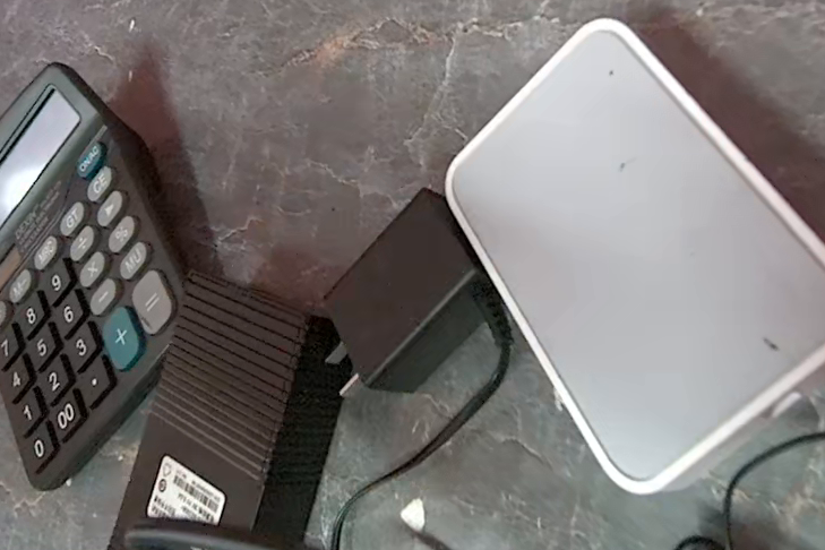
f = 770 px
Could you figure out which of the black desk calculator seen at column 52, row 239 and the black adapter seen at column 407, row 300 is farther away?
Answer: The black desk calculator is deeper.
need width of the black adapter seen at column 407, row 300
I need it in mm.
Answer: It measures about 49 millimeters.
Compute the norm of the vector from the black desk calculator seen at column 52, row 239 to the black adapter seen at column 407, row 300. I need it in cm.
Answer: roughly 20.8 centimeters
